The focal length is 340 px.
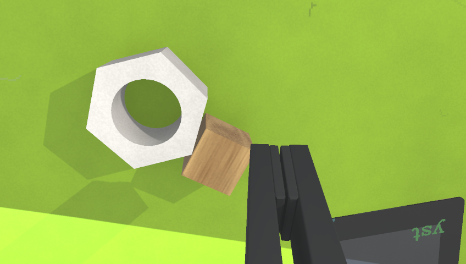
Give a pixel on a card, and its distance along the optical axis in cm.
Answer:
[404,233], 17.0 cm

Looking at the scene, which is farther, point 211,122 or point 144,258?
point 144,258

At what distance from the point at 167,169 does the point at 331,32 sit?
90 mm

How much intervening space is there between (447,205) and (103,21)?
177mm

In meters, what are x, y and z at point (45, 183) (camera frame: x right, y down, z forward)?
(-0.082, 0.022, 0.147)

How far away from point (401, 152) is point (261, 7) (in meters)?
0.091

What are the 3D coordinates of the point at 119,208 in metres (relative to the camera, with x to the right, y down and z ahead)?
(-0.052, 0.035, 0.154)

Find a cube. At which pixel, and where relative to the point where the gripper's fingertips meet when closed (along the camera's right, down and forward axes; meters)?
(218, 155), offset (-0.018, -0.002, 0.028)

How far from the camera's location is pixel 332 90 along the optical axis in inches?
5.64

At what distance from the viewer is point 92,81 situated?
13.5cm

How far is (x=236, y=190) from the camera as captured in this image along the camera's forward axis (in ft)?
0.510

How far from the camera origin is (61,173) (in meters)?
0.146

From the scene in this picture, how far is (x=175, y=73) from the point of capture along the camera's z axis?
116mm

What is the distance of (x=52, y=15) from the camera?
12.5 cm

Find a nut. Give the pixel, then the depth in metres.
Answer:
(128, 130), 0.128 metres

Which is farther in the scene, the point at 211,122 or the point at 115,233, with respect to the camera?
the point at 115,233

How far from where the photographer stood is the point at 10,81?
0.132 m

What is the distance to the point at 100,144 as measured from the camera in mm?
143
